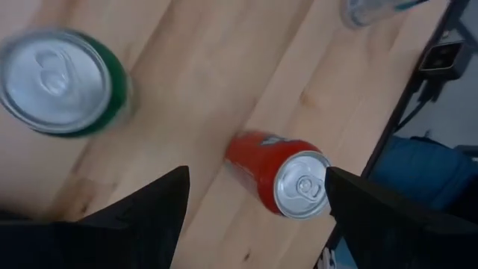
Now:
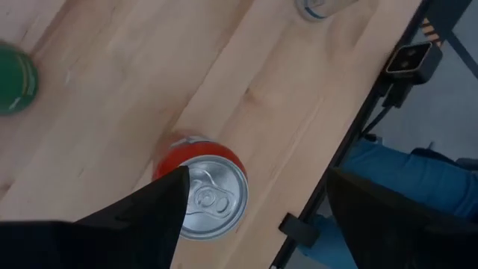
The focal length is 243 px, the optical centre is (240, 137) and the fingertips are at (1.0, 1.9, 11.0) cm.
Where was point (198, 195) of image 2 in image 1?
[300, 183]
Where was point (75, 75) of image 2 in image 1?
[165, 89]
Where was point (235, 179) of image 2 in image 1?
[324, 169]
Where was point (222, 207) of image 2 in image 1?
[315, 192]
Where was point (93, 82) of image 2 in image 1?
[179, 94]
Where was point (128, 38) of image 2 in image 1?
[205, 53]
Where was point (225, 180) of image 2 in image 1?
[317, 170]
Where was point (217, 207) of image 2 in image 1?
[312, 192]
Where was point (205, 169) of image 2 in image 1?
[304, 163]
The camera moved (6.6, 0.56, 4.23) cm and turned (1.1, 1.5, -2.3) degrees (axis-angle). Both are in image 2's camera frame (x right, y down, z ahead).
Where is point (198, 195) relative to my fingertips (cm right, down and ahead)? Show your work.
In image 1: (300, 183)
Lens distortion: small
Without the rotation = (300, 183) rotated by (-1.1, -1.5, 2.3) degrees = (292, 190)
Disparity in x = 292 − 198 = 94 px
Pixels from centre = 292 − 240 = 52 px
Depth = (focal length × move right − pixels from centre × move ahead) / disparity = (243 × 6.6 − 52 × 4.23) / 94 = (1603.8 − 219.96) / 94 = 1383.84 / 94 = 14.7 cm
Right of the camera = (x − centre x) × depth / focal length = (198 − 240) × 14.7 / 243 = -2.5 cm
Down from the camera = (y − centre y) × depth / focal length = (195 − 137) × 14.7 / 243 = 3.5 cm
From the fingertips = (right, down, depth) − fingertips = (-2.5, 3.5, 14.7) − (1.0, 1.9, 11.0) = (-3.5, 1.6, 3.7) cm
Would the fingertips close on that exact spot? no
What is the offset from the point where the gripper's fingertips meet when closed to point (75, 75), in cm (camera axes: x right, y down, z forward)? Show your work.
In image 1: (165, 89)
Lens distortion: small
Without the rotation = (165, 89) rotated by (-1.1, -1.5, 2.3) degrees = (160, 90)
Disparity in x = 160 − 75 = 85 px
Pixels from centre = 160 − 240 = -80 px
Depth = (focal length × move right − pixels from centre × move ahead) / disparity = (243 × 6.6 − (-80) × 4.23) / 85 = (1603.8 − (-338.4)) / 85 = 1942.2 / 85 = 22.8 cm
Right of the camera ≈ -15.7 cm
Down from the camera ≈ -5.9 cm
From the fingertips = (right, down, depth) − fingertips = (-15.7, -5.9, 22.8) − (1.0, 1.9, 11.0) = (-16.7, -7.8, 11.8) cm
Would the fingertips close on that exact spot? no
